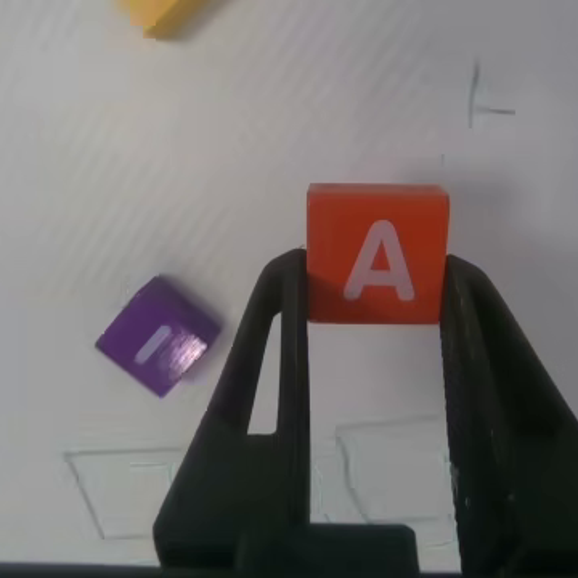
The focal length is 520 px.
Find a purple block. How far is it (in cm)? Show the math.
Pixel: (159, 336)
Opposite edges: (128, 372), (189, 301)
Apparent size = sqrt((189 - 128)**2 + (372 - 301)**2) = 94 px
True size ~ 3.2 cm
Depth = focal length * true size / apparent size = 520 * 3.2 / 94 = 17.7 cm
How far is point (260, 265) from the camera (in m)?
0.181
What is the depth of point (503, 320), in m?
0.102
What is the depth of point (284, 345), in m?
0.100
